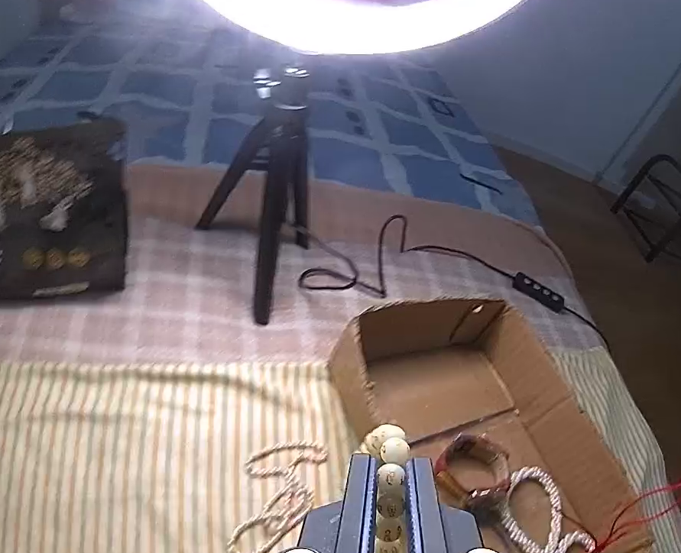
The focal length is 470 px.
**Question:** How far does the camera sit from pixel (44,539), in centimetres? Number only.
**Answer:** 21.4

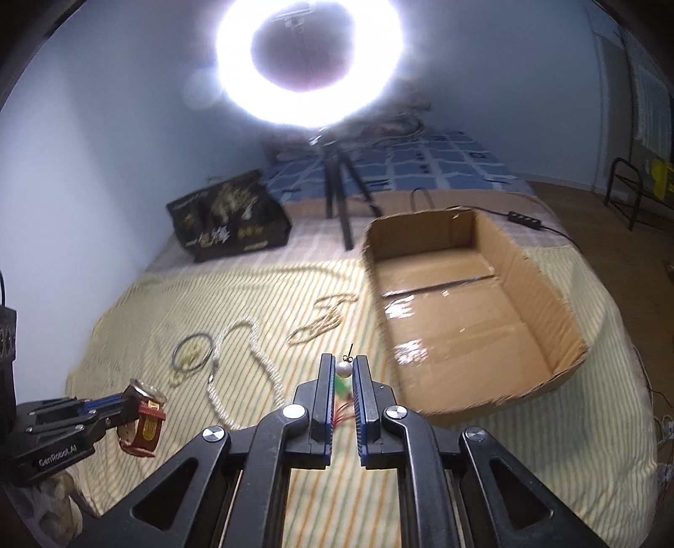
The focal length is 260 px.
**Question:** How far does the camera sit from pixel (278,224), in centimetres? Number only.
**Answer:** 44.8

